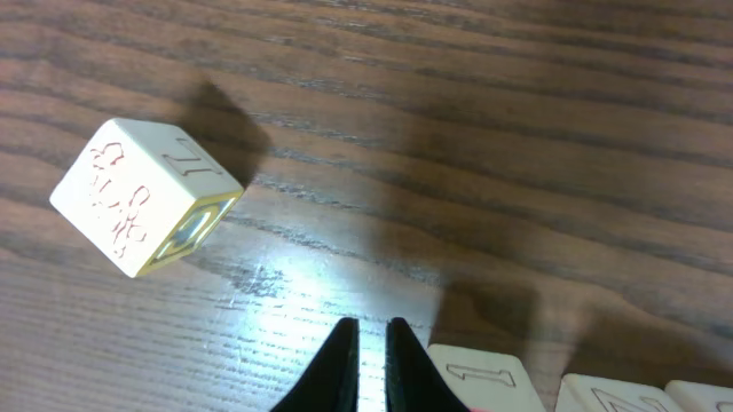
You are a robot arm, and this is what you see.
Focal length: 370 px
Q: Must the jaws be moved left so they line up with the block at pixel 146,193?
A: Yes.
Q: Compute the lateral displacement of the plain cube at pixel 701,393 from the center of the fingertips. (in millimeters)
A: Should be 97 millimeters to the right.
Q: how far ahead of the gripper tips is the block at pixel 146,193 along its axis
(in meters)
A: Roughly 0.013 meters.
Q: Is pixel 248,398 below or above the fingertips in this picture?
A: Pixel 248,398 appears below the fingertips in the picture.
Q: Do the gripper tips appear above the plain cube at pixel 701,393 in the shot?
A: Yes.
